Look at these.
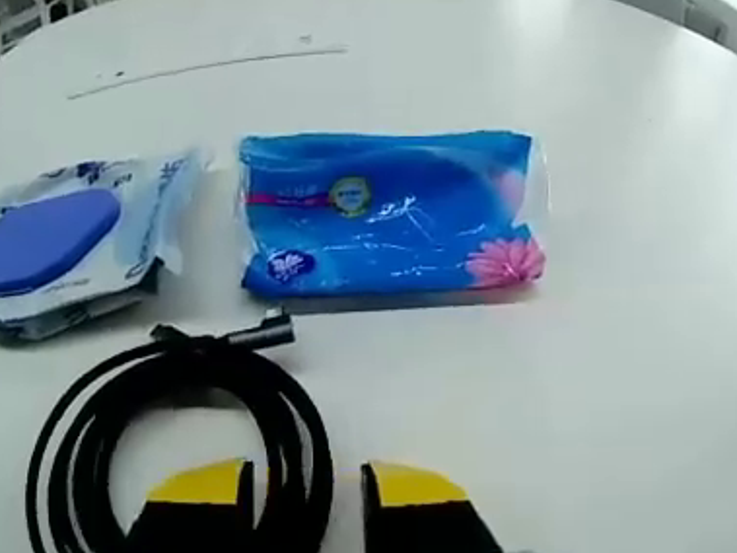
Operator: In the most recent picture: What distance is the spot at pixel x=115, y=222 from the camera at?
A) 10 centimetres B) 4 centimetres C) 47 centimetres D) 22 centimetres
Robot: D) 22 centimetres
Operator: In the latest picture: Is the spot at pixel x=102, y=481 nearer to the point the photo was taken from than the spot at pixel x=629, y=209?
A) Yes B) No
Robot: A) Yes
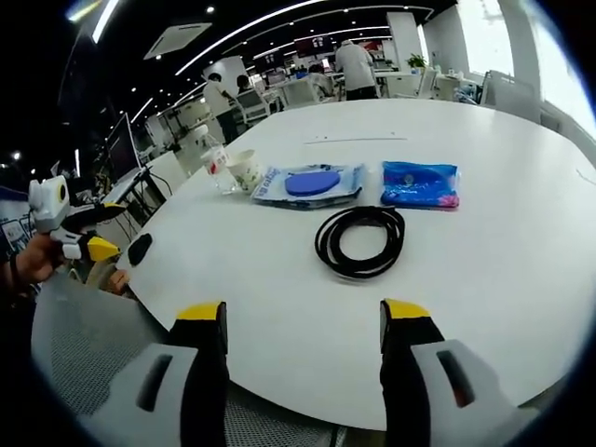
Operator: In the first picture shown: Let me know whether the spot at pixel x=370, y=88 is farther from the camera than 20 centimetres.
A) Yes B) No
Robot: A) Yes
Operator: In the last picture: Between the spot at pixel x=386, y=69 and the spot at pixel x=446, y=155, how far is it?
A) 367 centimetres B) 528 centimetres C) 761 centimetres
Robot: B) 528 centimetres
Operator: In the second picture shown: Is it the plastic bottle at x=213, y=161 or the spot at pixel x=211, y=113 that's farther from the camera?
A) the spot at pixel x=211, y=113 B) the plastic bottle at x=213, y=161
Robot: A) the spot at pixel x=211, y=113
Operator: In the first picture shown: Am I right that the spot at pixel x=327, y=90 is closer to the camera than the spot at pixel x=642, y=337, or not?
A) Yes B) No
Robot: B) No
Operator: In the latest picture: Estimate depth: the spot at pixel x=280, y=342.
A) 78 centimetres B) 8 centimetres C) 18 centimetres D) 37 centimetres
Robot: C) 18 centimetres
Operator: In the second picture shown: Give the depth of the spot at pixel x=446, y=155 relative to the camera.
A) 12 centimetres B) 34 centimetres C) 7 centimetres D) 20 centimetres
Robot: B) 34 centimetres
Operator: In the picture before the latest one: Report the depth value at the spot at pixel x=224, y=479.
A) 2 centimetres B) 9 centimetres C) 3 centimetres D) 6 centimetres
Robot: B) 9 centimetres
